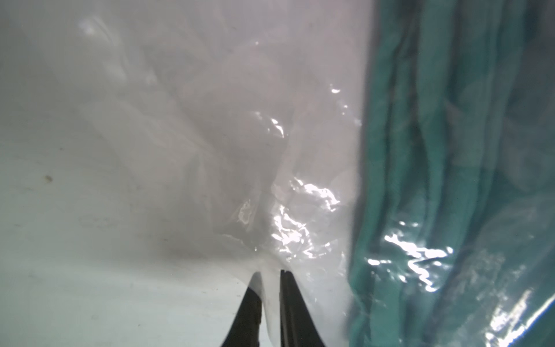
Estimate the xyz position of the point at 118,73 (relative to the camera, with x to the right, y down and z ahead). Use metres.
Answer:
(-0.056, -0.032, 0.069)

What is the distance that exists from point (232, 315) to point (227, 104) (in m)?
0.111

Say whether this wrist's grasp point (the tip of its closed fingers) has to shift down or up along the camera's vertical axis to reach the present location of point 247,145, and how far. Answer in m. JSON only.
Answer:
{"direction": "up", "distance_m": 0.061}

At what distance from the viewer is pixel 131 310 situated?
0.099 meters

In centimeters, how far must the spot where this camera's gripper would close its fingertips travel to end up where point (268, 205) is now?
3.5

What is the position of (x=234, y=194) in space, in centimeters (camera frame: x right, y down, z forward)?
(-1.9, 1.0, 9.2)

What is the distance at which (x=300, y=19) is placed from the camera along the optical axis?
7.2cm

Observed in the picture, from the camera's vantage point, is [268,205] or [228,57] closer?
[228,57]

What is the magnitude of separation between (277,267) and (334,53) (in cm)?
10.2

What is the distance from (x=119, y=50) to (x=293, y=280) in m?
0.106

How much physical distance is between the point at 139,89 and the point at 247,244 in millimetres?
80

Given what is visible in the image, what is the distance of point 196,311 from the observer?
0.108 m

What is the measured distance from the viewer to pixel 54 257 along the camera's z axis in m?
0.083

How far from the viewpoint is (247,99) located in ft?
0.256

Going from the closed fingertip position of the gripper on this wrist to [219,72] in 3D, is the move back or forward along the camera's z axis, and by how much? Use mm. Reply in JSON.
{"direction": "back", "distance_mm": 22}

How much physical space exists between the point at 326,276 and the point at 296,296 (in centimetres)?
4.9

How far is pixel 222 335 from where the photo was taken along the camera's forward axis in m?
0.117

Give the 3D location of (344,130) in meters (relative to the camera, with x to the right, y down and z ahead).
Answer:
(0.030, -0.017, 0.085)

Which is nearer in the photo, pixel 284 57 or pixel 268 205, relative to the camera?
pixel 284 57

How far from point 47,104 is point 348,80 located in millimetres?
110

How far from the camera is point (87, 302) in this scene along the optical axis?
0.092 meters

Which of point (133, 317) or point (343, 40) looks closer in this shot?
point (343, 40)

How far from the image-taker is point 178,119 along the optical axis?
3.02 inches

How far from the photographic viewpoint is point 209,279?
0.104 m

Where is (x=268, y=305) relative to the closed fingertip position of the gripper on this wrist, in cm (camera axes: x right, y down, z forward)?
(-0.4, 1.9, 1.3)
